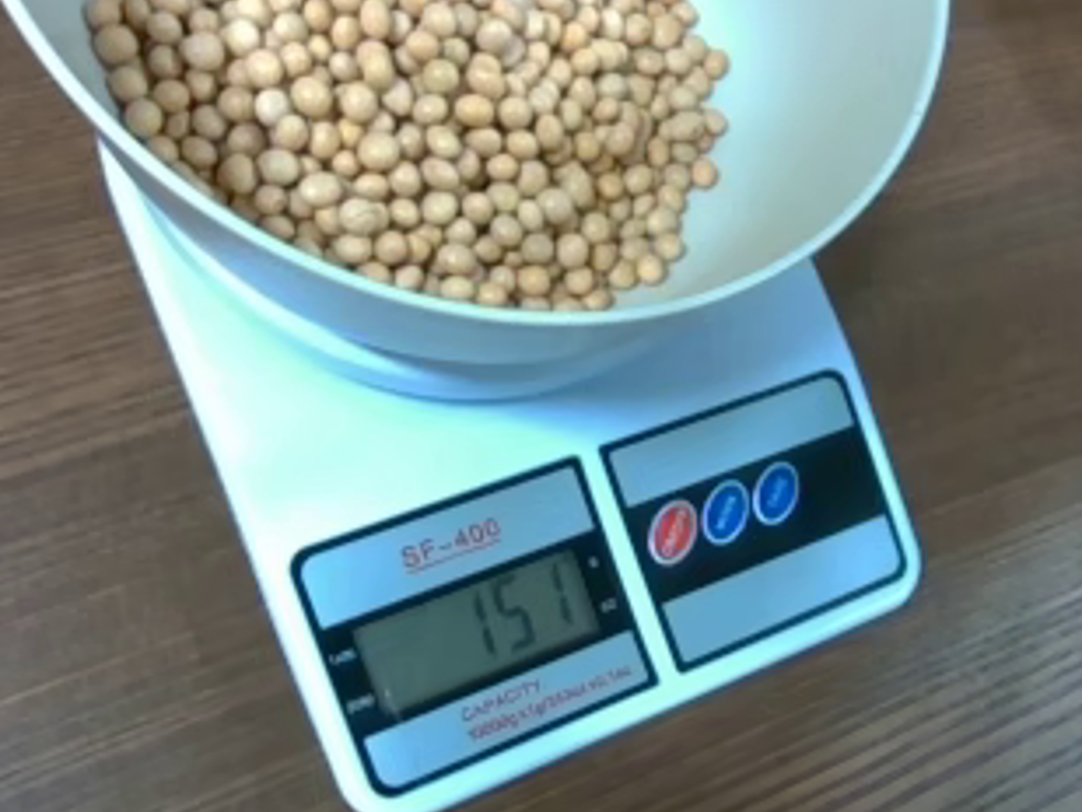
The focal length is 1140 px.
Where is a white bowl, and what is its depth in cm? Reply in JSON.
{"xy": [824, 5], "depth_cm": 23.9}
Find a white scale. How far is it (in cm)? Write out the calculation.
Pixel: (551, 558)
Endpoints: (230, 500), (813, 279)
Apparent size = sqrt((813 - 230)^2 + (500 - 279)^2) = 623 px
Real size: about 14.9 cm
Distance = focal length * real size / apparent size = 1140 * 14.9 / 623 = 27.3 cm
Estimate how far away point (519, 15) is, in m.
0.232
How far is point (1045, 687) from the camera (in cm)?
31.2
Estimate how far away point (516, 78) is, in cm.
23.0
